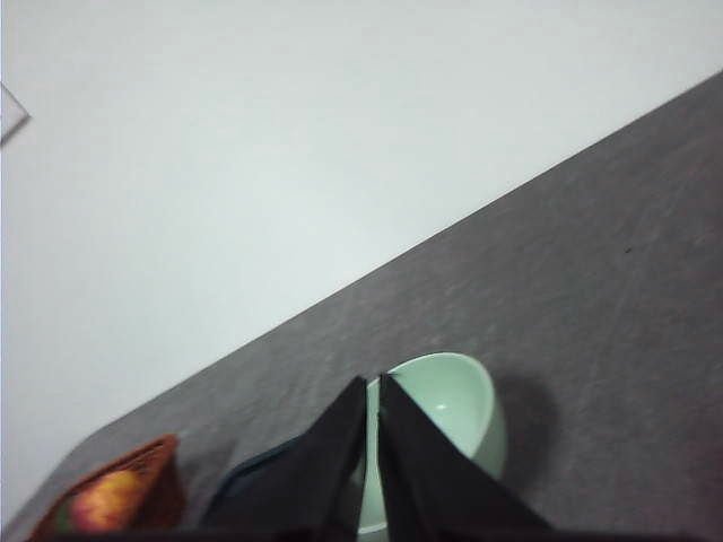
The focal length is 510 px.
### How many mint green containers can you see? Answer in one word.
One

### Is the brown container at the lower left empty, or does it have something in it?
It has something colourful in it, with yellow and red showing.

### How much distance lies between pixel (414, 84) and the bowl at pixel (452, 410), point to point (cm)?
45.4 cm

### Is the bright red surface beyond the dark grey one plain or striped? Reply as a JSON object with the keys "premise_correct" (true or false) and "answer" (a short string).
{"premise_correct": false, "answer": "The surface beyond the dark grey one is white, not bright red, and it looks mostly plain."}

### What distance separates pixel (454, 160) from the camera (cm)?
69.9 cm

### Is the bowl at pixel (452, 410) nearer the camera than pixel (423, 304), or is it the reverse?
the bowl at pixel (452, 410)

